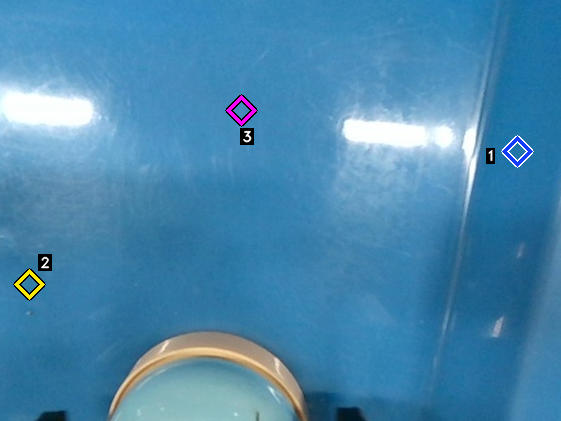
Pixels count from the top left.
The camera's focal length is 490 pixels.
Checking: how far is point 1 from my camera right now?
approx. 13.9 cm

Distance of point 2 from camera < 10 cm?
no

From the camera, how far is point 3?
approx. 15.0 cm

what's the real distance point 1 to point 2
approx. 15.2 cm

